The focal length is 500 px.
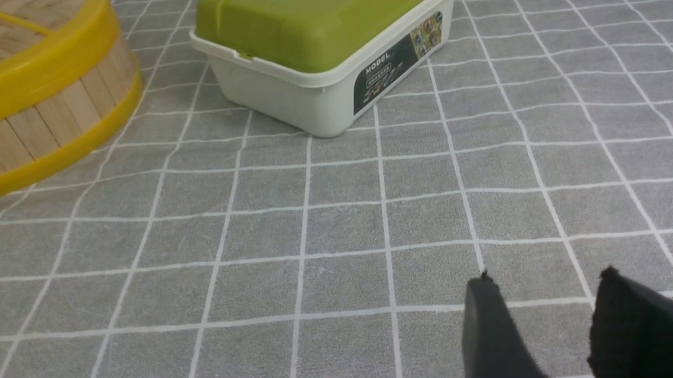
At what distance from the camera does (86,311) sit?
28.8 cm

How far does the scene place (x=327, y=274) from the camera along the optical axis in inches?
11.15

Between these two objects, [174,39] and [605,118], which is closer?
[605,118]

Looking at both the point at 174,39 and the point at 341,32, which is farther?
the point at 174,39

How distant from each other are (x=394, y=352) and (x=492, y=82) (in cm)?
25.4

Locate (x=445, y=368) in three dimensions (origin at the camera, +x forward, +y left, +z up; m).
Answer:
(0.233, -0.051, -0.084)

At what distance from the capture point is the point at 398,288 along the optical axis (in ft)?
0.884

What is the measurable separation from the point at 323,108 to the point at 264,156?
5.8 centimetres

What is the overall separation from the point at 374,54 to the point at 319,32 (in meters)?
0.061

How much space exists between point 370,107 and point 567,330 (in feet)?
0.752

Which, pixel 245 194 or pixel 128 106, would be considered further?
pixel 128 106

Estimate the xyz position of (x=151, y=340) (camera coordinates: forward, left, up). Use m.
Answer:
(0.267, 0.098, -0.080)

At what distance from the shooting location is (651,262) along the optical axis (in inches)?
10.21

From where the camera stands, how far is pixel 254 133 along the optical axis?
1.305ft

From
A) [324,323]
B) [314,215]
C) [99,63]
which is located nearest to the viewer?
[324,323]

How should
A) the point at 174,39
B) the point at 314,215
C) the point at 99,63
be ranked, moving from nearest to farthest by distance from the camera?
the point at 314,215 → the point at 99,63 → the point at 174,39

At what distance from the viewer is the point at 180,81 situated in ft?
1.561

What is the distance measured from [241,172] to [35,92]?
0.147 meters

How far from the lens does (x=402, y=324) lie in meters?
0.253

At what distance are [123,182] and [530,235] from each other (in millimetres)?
284

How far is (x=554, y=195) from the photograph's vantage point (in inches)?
11.97

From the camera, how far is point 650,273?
10.02 inches

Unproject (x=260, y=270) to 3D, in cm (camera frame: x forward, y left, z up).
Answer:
(29.2, 4.4, -4.8)
